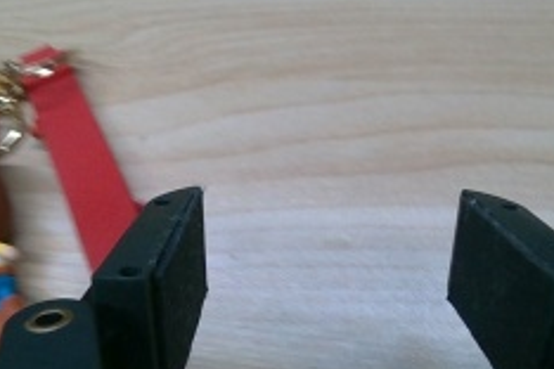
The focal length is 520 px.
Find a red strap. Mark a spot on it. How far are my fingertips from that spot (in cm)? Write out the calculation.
Where the fingertips would meet: at (328, 240), depth ≈ 11.2 cm
Red strap: at (102, 204), depth ≈ 14.0 cm
Ahead = object depth − fingertip depth = 14.0 − 11.2 = 2.8 cm
Right of the fingertips ≈ -5.9 cm
Down from the fingertips ≈ -0.8 cm
Distance = √(ahead² + right² + down²) = √(2.8² + (-5.9)² + (-0.8)²) = 6.6 cm
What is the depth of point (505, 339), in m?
0.08
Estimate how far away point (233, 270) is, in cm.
13.8
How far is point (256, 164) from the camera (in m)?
0.16
